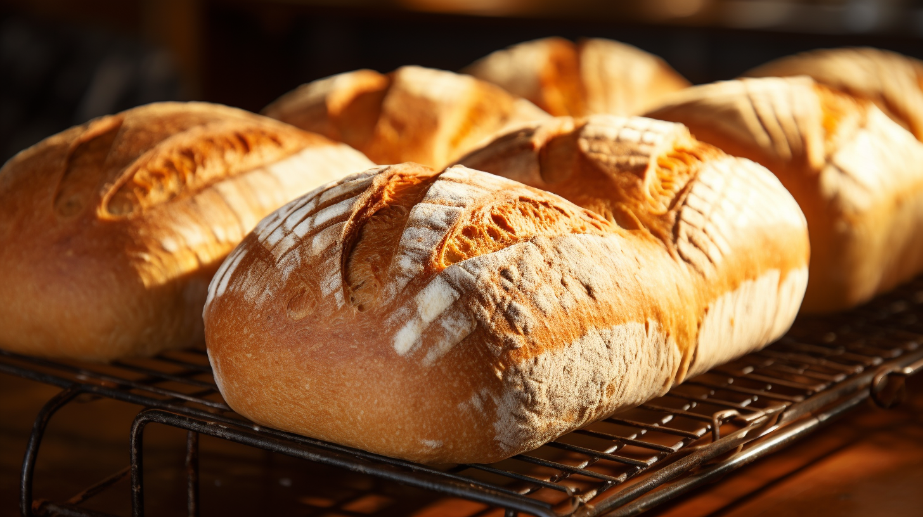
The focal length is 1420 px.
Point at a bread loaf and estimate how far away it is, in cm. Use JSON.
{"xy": [504, 294], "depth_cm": 44.4}
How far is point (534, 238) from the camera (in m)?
0.466
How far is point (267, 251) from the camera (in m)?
0.483
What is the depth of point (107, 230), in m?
0.553
